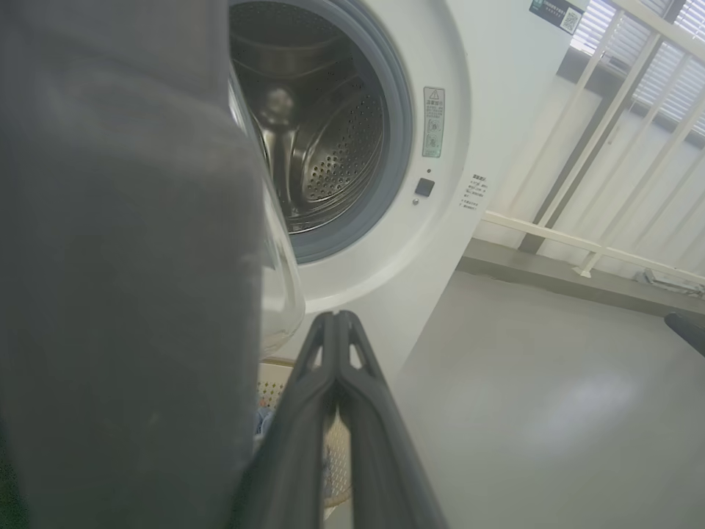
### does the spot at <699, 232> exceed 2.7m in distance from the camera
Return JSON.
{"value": false}

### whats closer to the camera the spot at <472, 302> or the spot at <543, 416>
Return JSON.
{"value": "spot at <543, 416>"}

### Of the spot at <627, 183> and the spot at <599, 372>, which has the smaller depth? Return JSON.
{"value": "spot at <599, 372>"}

